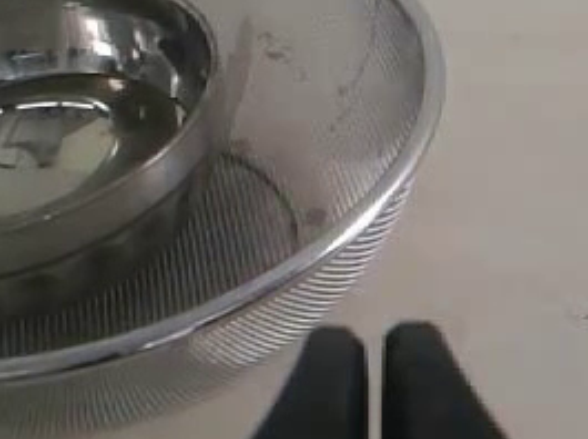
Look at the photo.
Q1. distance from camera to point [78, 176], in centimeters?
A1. 36.3cm.

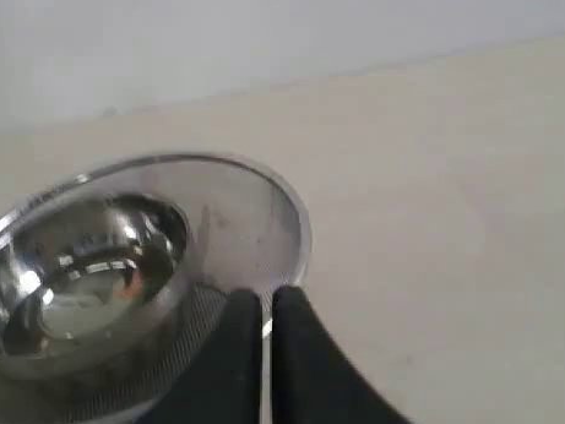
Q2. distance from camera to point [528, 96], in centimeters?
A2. 56.6cm.

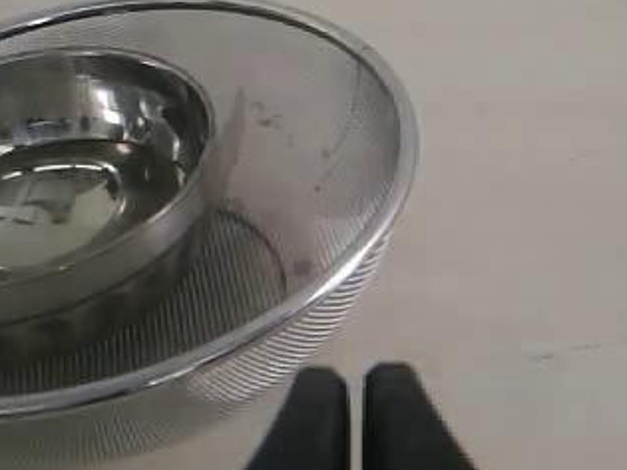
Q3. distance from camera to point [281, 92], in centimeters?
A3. 40.4cm.

